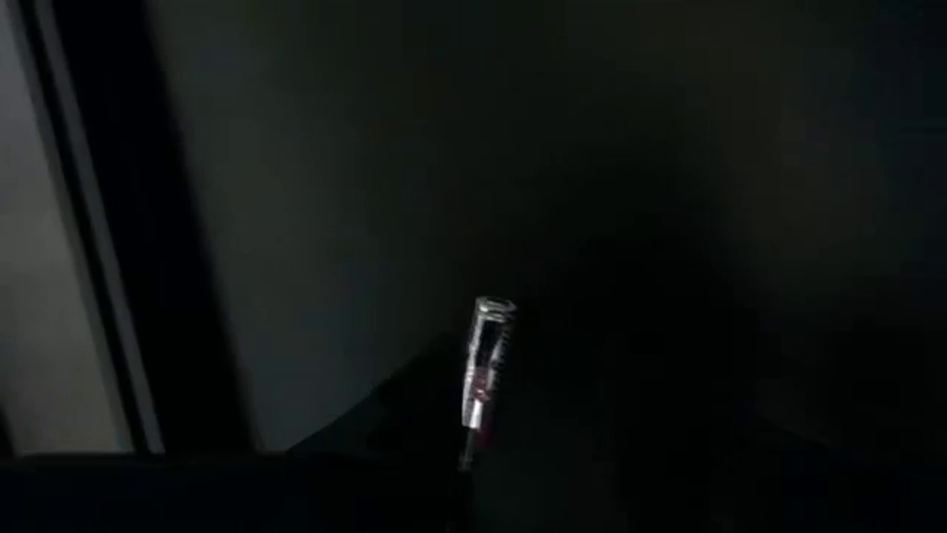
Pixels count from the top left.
Alignment to the silvery battery seen at column 489, row 356, two components please: lateral and vertical. Roughly is fine. Spell it out. Answer: left: seven millimetres, down: four millimetres
how far till the fingertips are even with the silvery battery seen at column 489, row 356
Roughly is fine. Spell it out. Answer: seven millimetres
